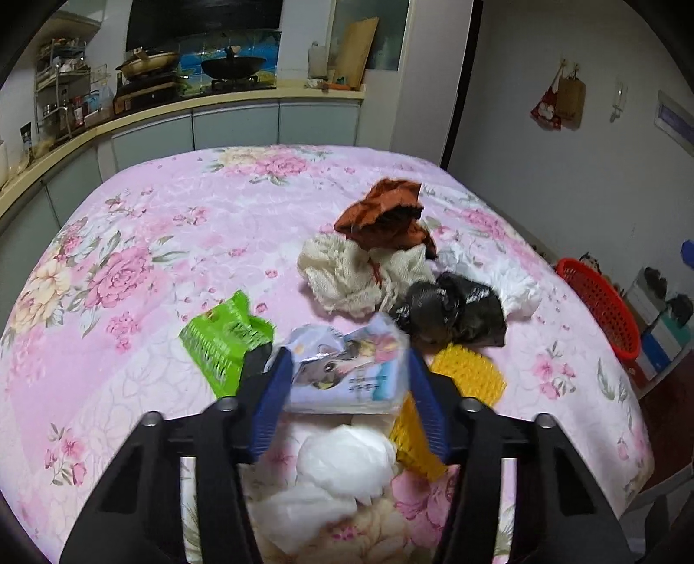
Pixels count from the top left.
In the comparison between the pink floral cloth at (172, 243) and the green wrapper at (225, 342), the closer to the camera is the green wrapper.
Of the surface at (361, 357) and the cream gauze rag at (347, 277), the one nearer the lens is the surface at (361, 357).
Of the printed tissue packet at (347, 377) and the surface at (507, 102), the one in front from the camera's view is the printed tissue packet at (347, 377).
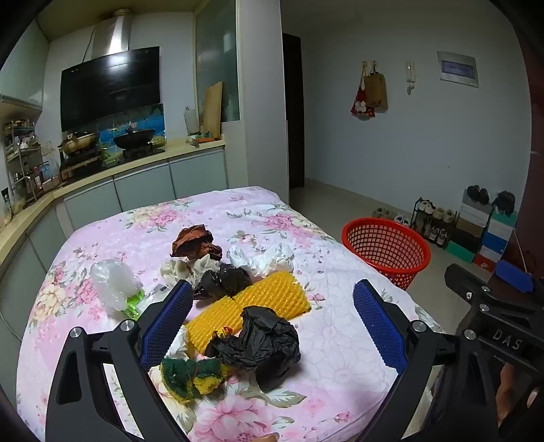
In the comparison between the kitchen counter at (136, 163) and the green-yellow sponge at (190, 374), the closer to the camera is the green-yellow sponge.
Of the smaller black bag at (224, 281) and the surface at (182, 335), the one nearer the lens is the surface at (182, 335).
Of the pink floral cloth at (333, 340) and the black crumpled bag at (262, 343), the one in front from the camera's view is the black crumpled bag.
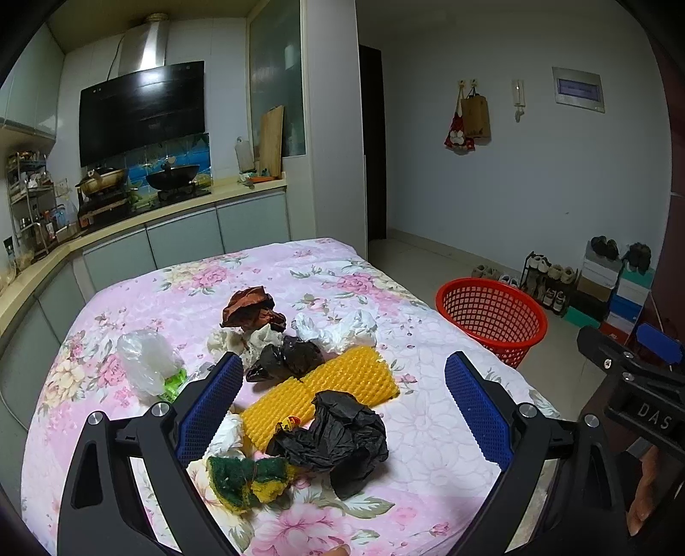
In the comparison between the floral-covered table at (428, 432) and the wooden cutting board at (271, 141), the closer to the camera is the floral-covered table.
Of the surface at (518, 113) and the dark wok at (172, 180), the one nearer the lens is the dark wok at (172, 180).
Of the surface at (131, 336) and the surface at (185, 289), the one in front from the camera's view is the surface at (131, 336).
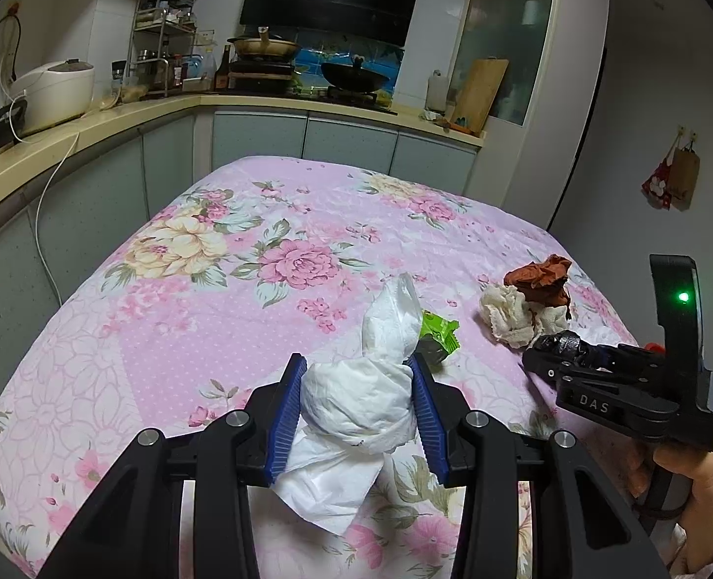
In the comparison between the knotted white plastic bag at (359, 404) and the surface at (379, 115), the closer to the camera is the knotted white plastic bag at (359, 404).
Of the pink floral tablecloth at (206, 305) and the surface at (285, 414), the one nearer the lens is the surface at (285, 414).
Of the surface at (226, 214) and the surface at (325, 41), the one in front from the camera's view is the surface at (226, 214).
